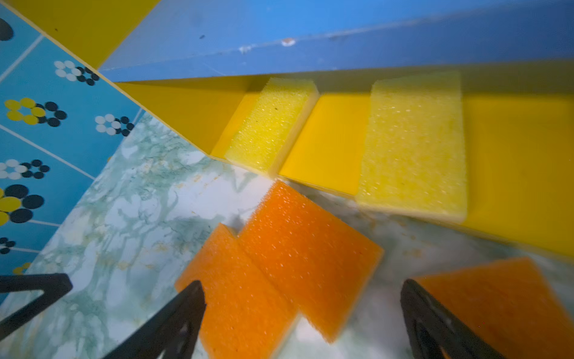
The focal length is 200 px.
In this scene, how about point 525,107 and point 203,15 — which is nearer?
point 203,15

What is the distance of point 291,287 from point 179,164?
0.840ft

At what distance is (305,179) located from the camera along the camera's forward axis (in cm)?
20.2

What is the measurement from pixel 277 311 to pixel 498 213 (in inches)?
6.43

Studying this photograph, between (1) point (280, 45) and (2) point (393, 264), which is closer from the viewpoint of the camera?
(1) point (280, 45)

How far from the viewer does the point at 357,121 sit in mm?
204

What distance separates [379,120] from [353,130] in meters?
0.032

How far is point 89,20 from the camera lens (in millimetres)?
177

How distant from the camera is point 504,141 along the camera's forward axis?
0.144 m

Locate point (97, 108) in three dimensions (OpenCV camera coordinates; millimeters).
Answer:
(-441, -155, 489)

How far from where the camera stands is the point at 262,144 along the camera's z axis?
8.70 inches

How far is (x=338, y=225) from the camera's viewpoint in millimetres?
158

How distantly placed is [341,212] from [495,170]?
0.113m

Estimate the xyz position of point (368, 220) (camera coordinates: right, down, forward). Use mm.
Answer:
(69, 32, 170)

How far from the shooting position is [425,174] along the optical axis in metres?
0.138

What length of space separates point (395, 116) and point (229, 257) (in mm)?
184

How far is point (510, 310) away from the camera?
10.2 cm

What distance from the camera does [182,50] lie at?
0.115 metres

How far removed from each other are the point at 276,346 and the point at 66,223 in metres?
0.467

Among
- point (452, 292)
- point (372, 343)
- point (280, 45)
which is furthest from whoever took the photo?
point (372, 343)

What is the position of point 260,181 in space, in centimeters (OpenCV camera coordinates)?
(-2.9, 0.2, 23.7)

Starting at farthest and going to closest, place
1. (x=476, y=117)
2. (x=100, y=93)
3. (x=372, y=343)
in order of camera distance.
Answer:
(x=100, y=93), (x=476, y=117), (x=372, y=343)

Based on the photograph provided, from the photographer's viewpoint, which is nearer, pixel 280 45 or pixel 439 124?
pixel 280 45
